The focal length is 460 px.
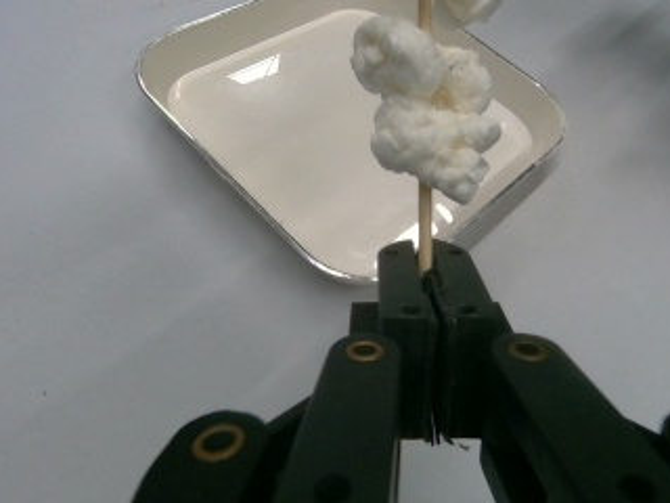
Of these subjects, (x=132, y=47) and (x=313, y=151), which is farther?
(x=132, y=47)

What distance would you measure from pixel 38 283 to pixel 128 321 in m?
0.033

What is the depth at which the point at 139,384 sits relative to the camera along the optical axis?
0.477 ft

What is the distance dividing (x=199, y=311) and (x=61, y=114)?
0.358ft

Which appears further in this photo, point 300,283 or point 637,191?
point 637,191

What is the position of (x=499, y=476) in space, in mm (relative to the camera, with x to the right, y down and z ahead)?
(25, 34, 67)

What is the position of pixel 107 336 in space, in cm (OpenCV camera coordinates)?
(-7.3, 2.7, 15.2)

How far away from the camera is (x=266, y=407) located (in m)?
0.145

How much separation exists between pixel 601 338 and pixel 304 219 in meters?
0.125

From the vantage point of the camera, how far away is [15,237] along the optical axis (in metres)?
0.166

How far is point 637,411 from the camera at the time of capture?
0.154 meters

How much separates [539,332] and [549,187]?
76 mm

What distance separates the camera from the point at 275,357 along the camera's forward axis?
0.153 metres

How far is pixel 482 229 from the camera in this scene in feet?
0.620

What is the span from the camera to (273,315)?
161 millimetres

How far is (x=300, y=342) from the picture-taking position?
157 millimetres
